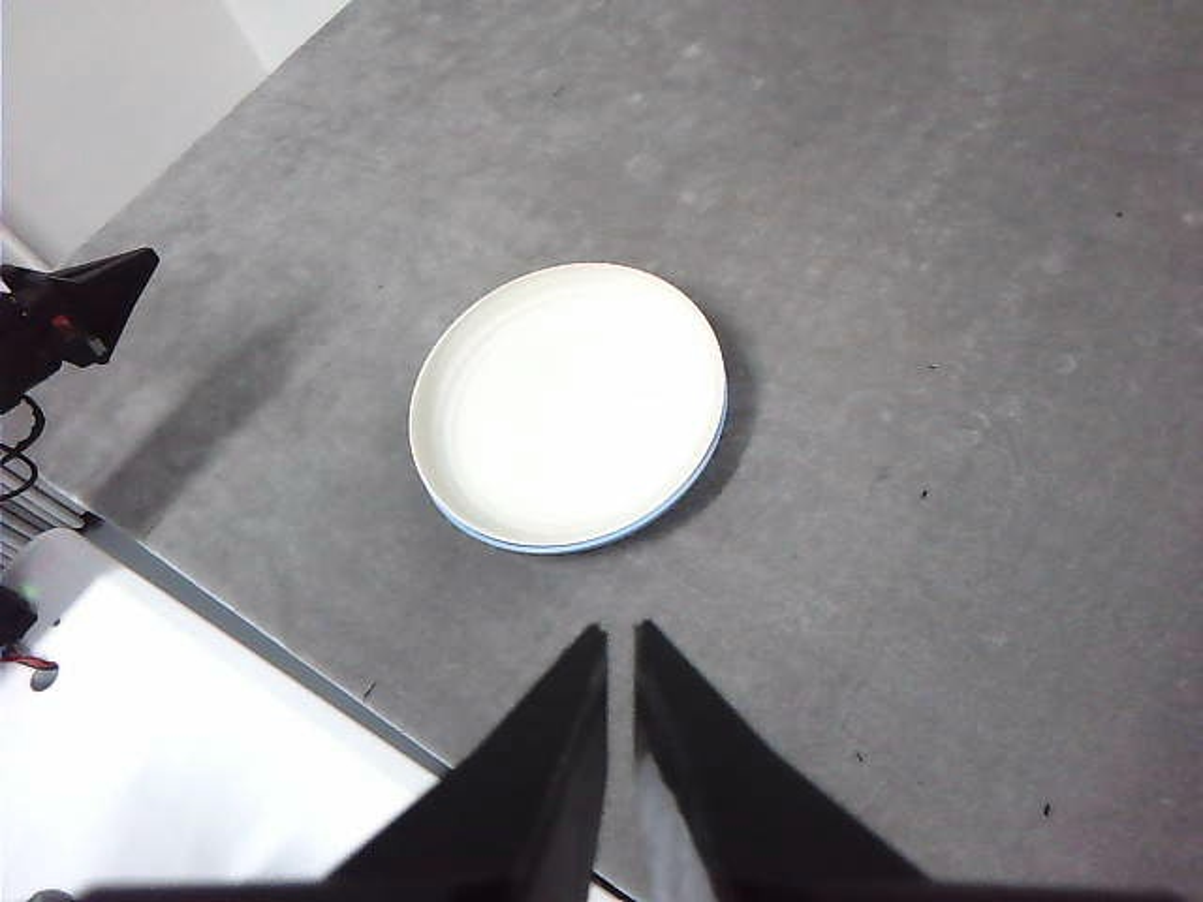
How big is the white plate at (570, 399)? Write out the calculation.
Actual size ≈ 20.0 cm
Opposite edges: (414, 459), (721, 357)
Apparent size = √((721 - 414)² + (459 - 357)²) = 324 px
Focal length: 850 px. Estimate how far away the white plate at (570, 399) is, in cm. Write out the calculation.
Depth = focal length × actual size / apparent size = 850 × 20.0 / 324 = 52.5 cm
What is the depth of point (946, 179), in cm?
59.1
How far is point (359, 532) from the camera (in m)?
0.55
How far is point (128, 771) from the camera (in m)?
0.49
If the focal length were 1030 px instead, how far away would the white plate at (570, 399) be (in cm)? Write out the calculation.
Depth = focal length × actual size / apparent size = 1030 × 20.0 / 324 = 63.6 cm
